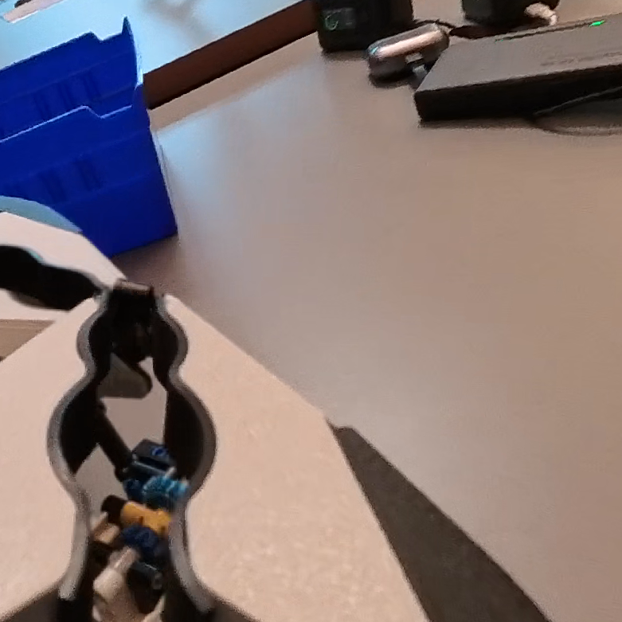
[request] Quick check: how far is the surface at (x=84, y=197) from the black charger box at (x=546, y=71)? Use a full sentence.
[reply] The distance of the surface at (x=84, y=197) from the black charger box at (x=546, y=71) is about 27.9 cm.
[request] So how far away from us is the surface at (x=84, y=197) in this picture? Use a full sentence.
[reply] By my estimate, the surface at (x=84, y=197) is 39.3 cm from the camera.
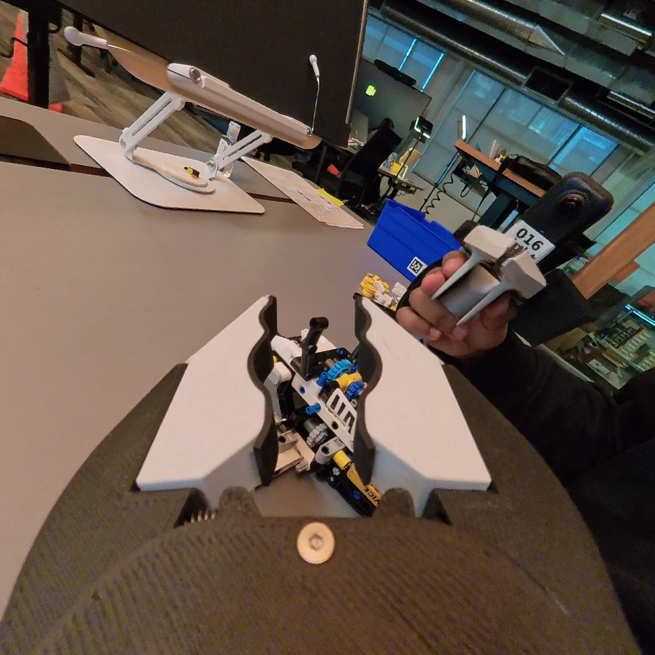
[request] Quick check: how far is the grey table at (x=110, y=280) from the surface at (x=448, y=341)? Use a full sentence.
[reply] The distance of the grey table at (x=110, y=280) from the surface at (x=448, y=341) is about 29.5 cm.
[request] So how far away from us is the white stand at (x=174, y=175) in this picture? Use a full sentence.
[reply] By my estimate, the white stand at (x=174, y=175) is 43.5 cm from the camera.
